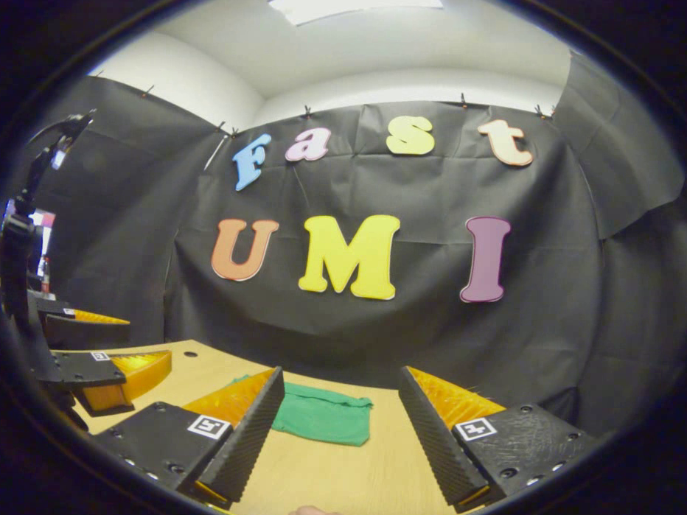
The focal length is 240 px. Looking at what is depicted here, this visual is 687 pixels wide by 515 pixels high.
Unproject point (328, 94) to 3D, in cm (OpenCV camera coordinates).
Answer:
(-11.5, -138.3, 133.6)

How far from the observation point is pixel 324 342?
774 mm

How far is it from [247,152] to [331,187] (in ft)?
2.170

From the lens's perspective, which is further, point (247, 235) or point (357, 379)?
point (247, 235)

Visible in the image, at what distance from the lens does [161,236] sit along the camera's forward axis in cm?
88.9

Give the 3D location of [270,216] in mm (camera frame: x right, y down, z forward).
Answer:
(-308, -201, 950)

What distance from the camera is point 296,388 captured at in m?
0.616

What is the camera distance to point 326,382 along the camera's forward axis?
0.711m

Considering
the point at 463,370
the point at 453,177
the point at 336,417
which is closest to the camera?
the point at 336,417

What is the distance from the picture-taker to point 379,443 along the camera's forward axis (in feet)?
1.188

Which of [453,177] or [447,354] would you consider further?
[453,177]

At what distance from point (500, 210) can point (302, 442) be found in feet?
3.059

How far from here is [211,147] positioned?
1149mm

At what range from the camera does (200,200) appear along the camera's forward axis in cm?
105.9

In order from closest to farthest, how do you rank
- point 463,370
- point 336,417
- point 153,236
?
1. point 336,417
2. point 463,370
3. point 153,236

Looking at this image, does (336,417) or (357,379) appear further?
(357,379)

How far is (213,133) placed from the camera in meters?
1.152

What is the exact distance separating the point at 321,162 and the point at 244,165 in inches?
18.98

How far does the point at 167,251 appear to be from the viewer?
0.925 metres

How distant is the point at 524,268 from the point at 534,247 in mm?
93

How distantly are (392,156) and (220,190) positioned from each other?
35.12 inches

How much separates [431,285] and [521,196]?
1.630 ft

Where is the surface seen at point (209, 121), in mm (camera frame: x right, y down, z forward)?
(-940, -1100, 1175)
